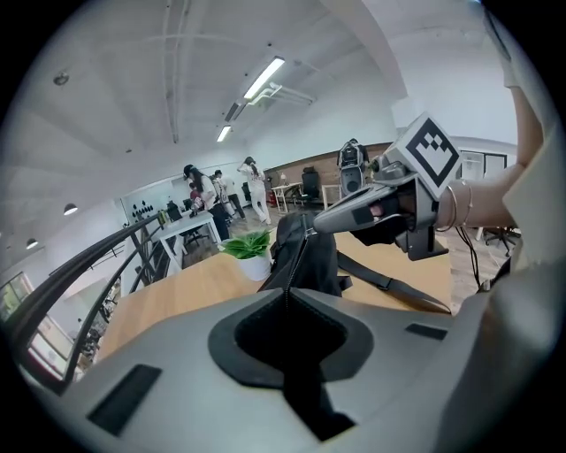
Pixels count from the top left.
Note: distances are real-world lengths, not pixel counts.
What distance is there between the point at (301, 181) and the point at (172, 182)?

Looks like 5.59 meters.

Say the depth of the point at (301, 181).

About 3.92 meters.

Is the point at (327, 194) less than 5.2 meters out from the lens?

yes

